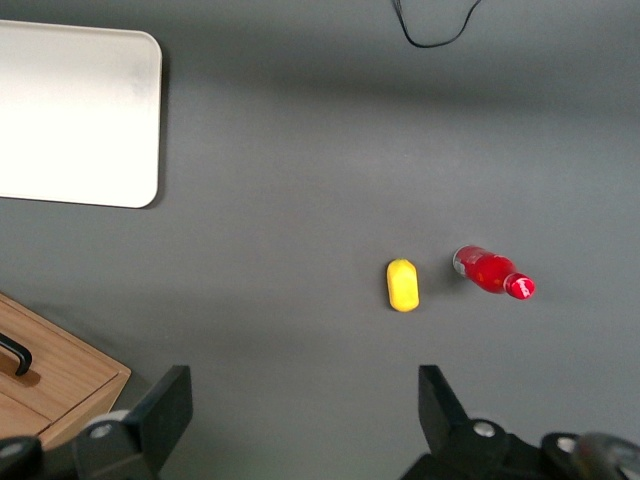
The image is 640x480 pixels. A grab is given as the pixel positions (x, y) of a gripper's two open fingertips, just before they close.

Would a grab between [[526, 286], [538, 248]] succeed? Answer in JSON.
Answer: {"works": false, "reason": "finger_hits_object"}

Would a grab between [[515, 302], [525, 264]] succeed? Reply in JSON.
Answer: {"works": true}

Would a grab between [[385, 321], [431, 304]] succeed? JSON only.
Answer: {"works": false, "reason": "slips"}

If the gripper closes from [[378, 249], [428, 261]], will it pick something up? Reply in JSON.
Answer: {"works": false, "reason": "slips"}

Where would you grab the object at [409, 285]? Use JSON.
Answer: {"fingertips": [[380, 286], [420, 281]]}

